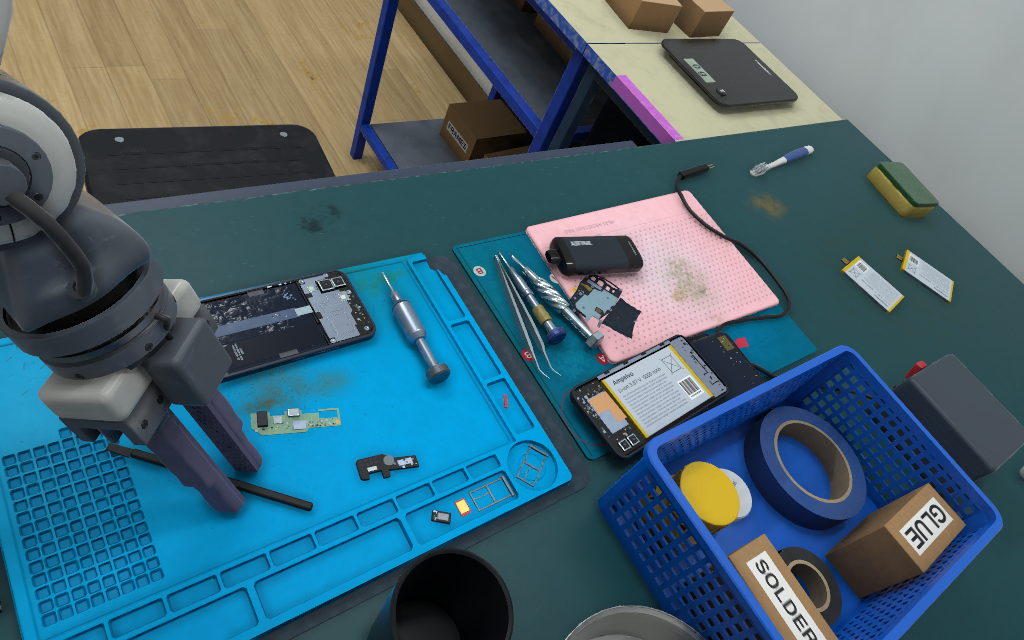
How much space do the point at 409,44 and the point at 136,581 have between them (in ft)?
7.099

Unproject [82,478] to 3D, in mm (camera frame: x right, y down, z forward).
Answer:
(-267, 99, 418)

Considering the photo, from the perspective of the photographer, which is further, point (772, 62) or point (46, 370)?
point (772, 62)

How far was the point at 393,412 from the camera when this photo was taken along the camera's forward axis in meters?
0.521

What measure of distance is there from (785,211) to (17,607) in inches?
35.83

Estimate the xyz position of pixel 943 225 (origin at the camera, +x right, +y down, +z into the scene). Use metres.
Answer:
(0.692, -0.151, 1.078)

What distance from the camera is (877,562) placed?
0.546 meters

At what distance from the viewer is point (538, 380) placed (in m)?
0.593

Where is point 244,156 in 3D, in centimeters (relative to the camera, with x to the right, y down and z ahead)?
(-42.0, -25.7, 105.7)

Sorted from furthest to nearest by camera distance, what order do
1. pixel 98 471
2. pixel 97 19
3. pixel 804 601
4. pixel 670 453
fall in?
pixel 97 19 > pixel 670 453 > pixel 804 601 > pixel 98 471

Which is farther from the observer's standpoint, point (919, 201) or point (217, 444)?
point (919, 201)

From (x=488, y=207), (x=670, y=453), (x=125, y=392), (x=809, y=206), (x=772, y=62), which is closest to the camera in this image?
(x=125, y=392)

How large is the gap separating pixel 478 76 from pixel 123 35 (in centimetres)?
98.6

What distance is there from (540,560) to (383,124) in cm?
149.1

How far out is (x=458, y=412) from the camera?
541mm

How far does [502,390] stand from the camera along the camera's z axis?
57.0cm

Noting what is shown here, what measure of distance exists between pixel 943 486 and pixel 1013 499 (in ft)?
0.712

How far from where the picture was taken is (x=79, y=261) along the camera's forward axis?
0.879 feet

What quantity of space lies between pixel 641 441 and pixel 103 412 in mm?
401

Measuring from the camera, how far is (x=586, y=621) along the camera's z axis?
0.436 meters

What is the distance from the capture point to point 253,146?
1.077m

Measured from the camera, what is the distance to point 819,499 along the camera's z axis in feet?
1.928

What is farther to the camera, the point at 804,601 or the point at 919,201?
the point at 919,201
